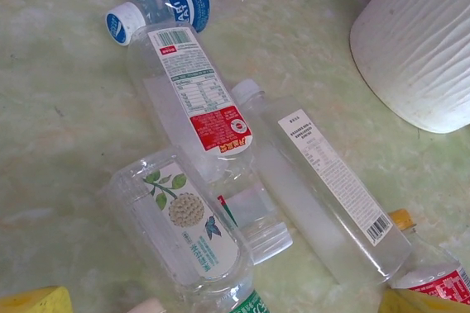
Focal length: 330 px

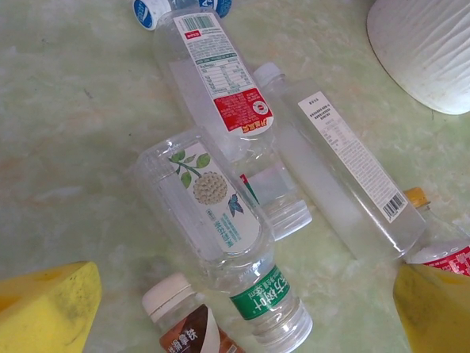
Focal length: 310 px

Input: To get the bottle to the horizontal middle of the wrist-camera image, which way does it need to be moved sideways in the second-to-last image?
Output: Left.
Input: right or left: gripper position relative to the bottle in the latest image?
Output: Left.
